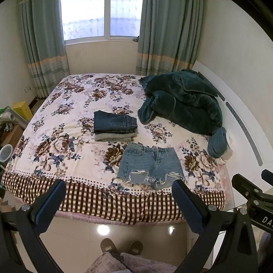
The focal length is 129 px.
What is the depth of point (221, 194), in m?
0.476
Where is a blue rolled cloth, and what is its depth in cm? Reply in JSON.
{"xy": [217, 143], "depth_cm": 60.8}
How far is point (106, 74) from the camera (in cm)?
118.5
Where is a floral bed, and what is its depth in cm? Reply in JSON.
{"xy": [67, 147], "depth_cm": 64.1}
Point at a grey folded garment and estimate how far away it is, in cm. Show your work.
Pixel: (115, 137)
Edges: (94, 139), (136, 136)
Apparent size = √((136 − 94)² + (139 − 136)²) = 42 px
True size ≈ 22.9 cm
Depth = focal length × true size / apparent size = 129 × 22.9 / 42 = 70.3 cm
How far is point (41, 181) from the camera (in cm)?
51.2
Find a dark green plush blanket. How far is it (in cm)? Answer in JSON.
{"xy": [182, 101], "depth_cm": 70.7}
